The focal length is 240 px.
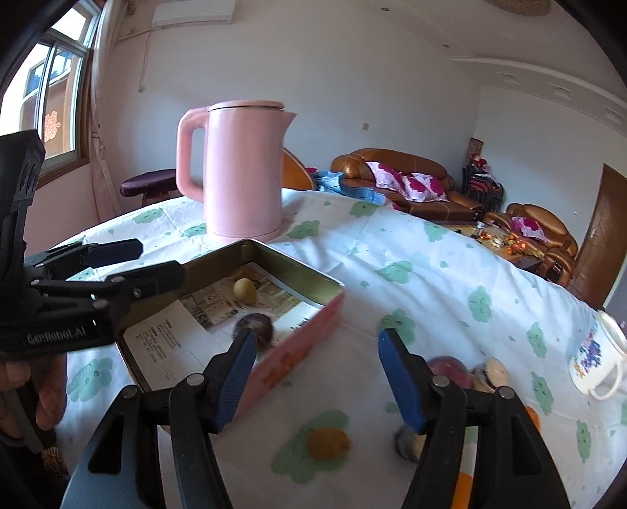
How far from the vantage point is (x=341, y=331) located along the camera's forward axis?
240 millimetres

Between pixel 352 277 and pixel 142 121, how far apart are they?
8.112ft

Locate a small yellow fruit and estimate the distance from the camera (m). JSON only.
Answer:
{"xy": [243, 291], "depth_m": 0.248}

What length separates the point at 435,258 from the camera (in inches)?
13.82

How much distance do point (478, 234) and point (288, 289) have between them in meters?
1.825

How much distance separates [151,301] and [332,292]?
7.68 inches

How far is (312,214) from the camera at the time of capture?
43.6 cm

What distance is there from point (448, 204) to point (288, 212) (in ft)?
9.106

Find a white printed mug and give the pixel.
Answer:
(595, 360)

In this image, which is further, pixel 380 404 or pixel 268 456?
pixel 380 404

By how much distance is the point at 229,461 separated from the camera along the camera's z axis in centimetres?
11.7

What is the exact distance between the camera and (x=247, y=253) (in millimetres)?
303

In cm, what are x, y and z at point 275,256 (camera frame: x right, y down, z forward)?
(-4.8, -1.6, 28.0)

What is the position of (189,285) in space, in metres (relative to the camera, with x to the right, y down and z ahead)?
(-0.144, 0.018, 0.247)

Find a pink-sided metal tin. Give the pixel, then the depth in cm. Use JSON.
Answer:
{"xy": [309, 333], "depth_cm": 19.3}

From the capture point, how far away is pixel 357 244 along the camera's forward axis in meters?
0.385

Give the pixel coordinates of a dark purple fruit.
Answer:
[260,327]

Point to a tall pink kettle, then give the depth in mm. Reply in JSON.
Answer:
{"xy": [243, 172], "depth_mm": 322}

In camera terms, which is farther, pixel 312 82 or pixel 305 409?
pixel 312 82

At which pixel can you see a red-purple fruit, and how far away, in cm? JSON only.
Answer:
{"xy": [448, 369], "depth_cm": 15.3}

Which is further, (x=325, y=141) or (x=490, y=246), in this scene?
(x=325, y=141)

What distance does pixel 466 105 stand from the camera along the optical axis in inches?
111.72

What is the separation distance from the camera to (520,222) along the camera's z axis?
7.531 feet
